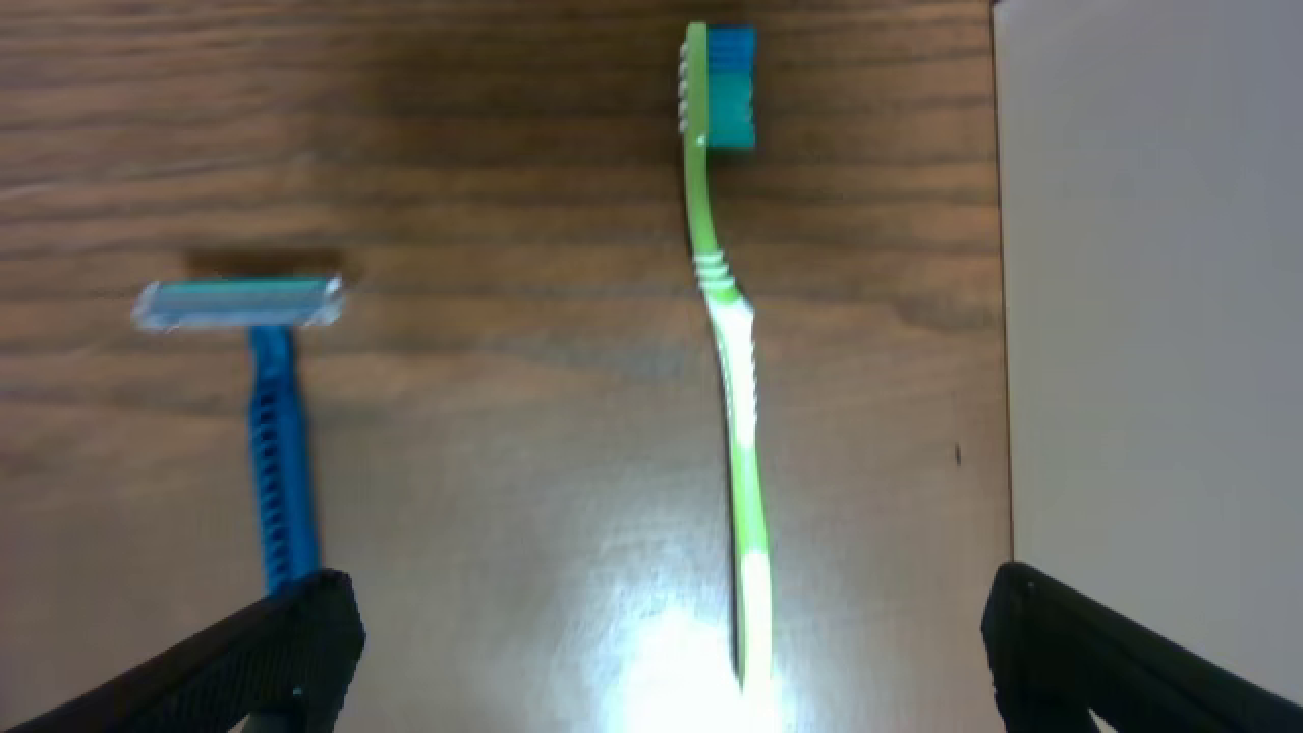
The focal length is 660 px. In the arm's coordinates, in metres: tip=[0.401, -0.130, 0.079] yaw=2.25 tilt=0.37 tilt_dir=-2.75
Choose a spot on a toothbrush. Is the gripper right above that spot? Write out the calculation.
Toothbrush: pixel (717, 125)
Where the gripper would land: (617, 457)
Offset right in the image ≈ 0.023 m
Offset up in the image ≈ 0.086 m
Image right, in the arm's axes = (cos(yaw), sin(yaw)) = (cos(2.25), sin(2.25)) = (-0.628, 0.778)
Image up, in the arm's axes = (-sin(yaw), cos(yaw)) = (-0.778, -0.628)
Move = offset right × image right + offset up × image up = 0.023 × (-0.628, 0.778) + 0.086 × (-0.778, -0.628) = (-0.081, -0.036) m
Target = tip + move = (0.401, -0.130) + (-0.081, -0.036) = (0.320, -0.166) m
Length of the move = √((-0.081)² + (-0.036)²) = 0.089 m
Lined up (within 0.02 m)? 0.089 ≥ 0.02, so no
